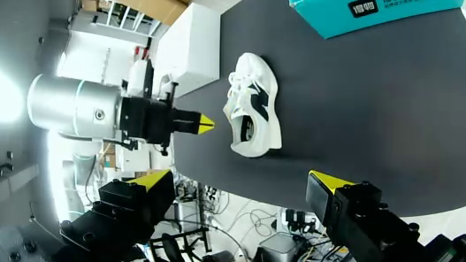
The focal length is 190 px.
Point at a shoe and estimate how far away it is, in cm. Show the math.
Pixel: (254, 106)
Endpoints: (223, 107), (274, 103)
Apparent size = sqrt((274 - 223)**2 + (107 - 103)**2) = 51 px
Physical size ~ 12.9 cm
Distance = focal length * physical size / apparent size = 190 * 12.9 / 51 = 48.1 cm
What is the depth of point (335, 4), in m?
0.271
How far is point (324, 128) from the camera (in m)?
0.387
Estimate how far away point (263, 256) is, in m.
0.906
